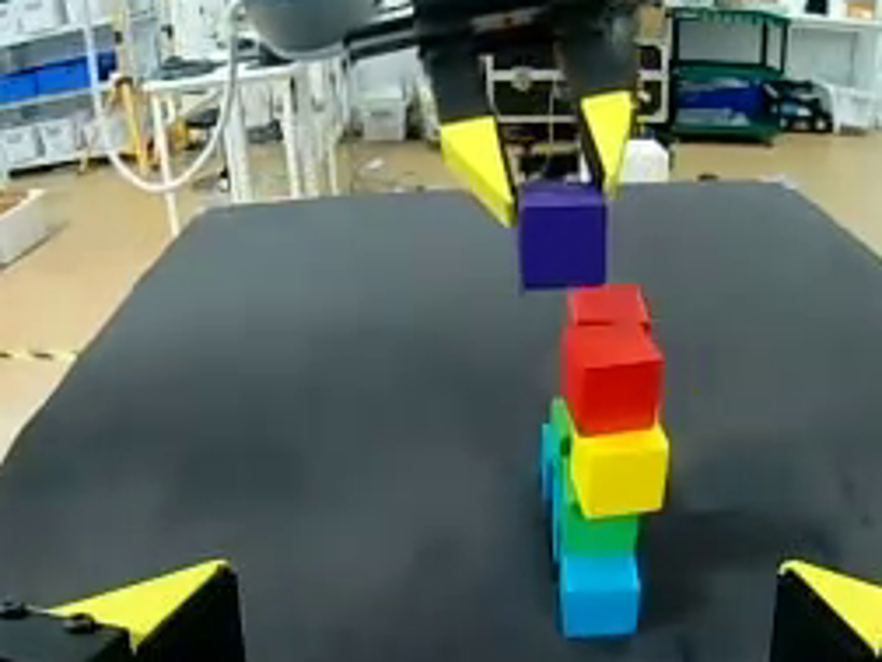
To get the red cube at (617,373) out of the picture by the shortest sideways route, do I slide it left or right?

right

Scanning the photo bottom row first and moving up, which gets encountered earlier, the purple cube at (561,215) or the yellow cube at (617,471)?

the yellow cube

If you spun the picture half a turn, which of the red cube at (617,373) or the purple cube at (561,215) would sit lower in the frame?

the purple cube

